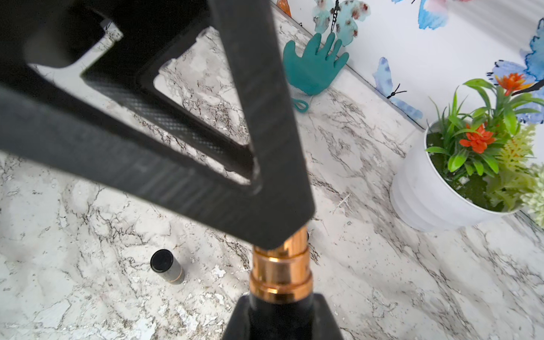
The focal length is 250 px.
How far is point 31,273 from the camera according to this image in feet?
0.897

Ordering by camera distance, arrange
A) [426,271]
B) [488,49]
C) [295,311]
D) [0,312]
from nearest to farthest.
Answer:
1. [295,311]
2. [0,312]
3. [426,271]
4. [488,49]

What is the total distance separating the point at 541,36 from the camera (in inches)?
13.12

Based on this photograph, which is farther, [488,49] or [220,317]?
[488,49]

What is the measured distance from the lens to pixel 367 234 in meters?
0.355

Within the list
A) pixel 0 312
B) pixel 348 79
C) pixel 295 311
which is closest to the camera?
pixel 295 311

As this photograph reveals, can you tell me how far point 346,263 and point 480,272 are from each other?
7.86 inches

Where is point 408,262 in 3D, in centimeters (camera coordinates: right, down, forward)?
(18.9, 11.8, 34.5)

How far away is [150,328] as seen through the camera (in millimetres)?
265

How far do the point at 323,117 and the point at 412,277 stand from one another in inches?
10.57

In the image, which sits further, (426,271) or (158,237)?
(426,271)

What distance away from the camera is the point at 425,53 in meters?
0.446

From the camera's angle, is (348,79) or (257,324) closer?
(257,324)

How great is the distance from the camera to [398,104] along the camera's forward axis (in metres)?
0.528

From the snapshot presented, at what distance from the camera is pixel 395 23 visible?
46.0cm

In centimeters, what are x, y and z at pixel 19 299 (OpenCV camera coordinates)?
(-25.9, 12.4, 26.1)

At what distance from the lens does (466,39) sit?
394 millimetres

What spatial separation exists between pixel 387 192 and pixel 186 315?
32.1 cm

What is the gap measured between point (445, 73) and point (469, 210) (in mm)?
276

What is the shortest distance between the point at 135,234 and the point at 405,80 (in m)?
0.527

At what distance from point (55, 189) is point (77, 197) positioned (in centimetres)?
3.0

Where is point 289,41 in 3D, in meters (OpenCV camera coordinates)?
(0.037, -0.251, 0.522)

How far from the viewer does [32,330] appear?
0.823 feet
